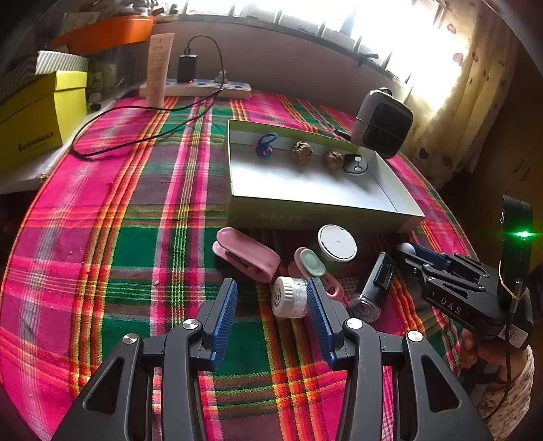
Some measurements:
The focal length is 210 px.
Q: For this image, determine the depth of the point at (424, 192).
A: 0.364m
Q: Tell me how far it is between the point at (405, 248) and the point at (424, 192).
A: 0.279m
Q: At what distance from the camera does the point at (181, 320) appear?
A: 0.118m
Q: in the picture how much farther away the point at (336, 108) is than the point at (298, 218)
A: 0.437m
